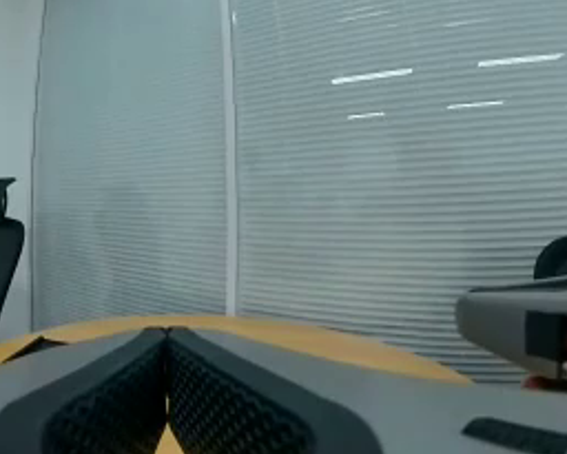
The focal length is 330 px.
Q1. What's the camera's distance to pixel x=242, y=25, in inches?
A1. It's roughly 38.4 in from the lens.

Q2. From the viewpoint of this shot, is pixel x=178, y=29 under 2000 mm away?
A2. Yes

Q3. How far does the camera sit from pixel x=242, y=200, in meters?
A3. Estimated at 1.022 m.

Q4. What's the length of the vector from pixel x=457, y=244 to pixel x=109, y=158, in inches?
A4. I get 47.0 in.

